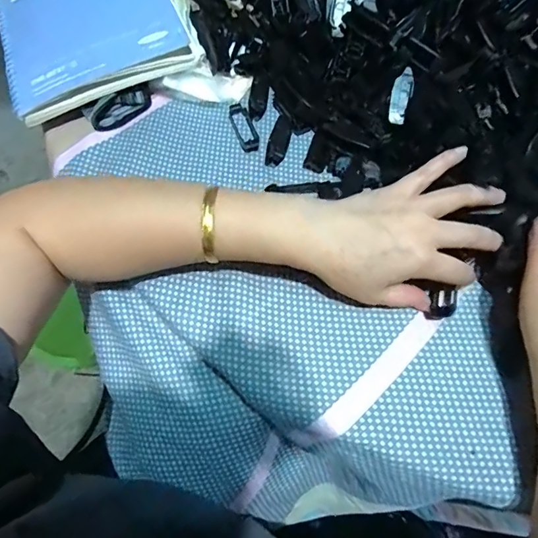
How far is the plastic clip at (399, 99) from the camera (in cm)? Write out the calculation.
Opposite edges: (409, 67), (391, 124)
Physical size: about 4.9 cm
Apparent size = sqrt((409 - 391)^2 + (124 - 67)^2) = 60 px
Focal length: about 420 px
Depth = focal length * physical size / apparent size = 420 * 4.9 / 60 = 34.3 cm
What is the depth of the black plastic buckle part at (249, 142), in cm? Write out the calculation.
Opposite edges: (234, 104), (254, 151)
Physical size: about 4.9 cm
Apparent size = sqrt((254 - 234)^2 + (151 - 104)^2) = 51 px
Depth = focal length * physical size / apparent size = 420 * 4.9 / 51 = 40.4 cm
